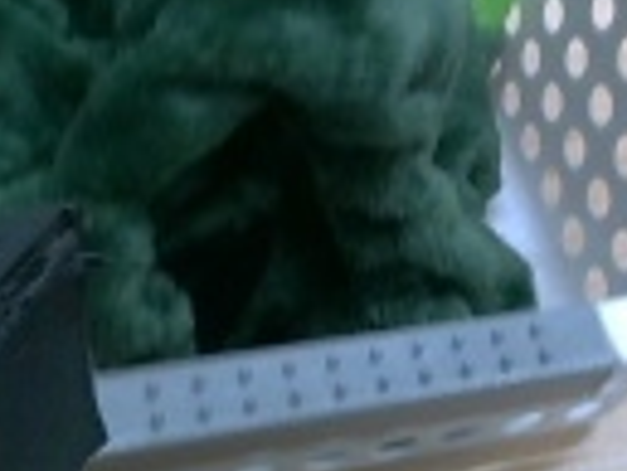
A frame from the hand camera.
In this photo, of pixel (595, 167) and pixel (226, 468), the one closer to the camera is pixel (226, 468).
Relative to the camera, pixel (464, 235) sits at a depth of 7.8 in.
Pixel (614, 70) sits 8.6 in from the camera.
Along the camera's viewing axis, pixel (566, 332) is 6.2 in out.
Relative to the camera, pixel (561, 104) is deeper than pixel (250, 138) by 1.9 in.
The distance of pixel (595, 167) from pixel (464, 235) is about 1.9 in.
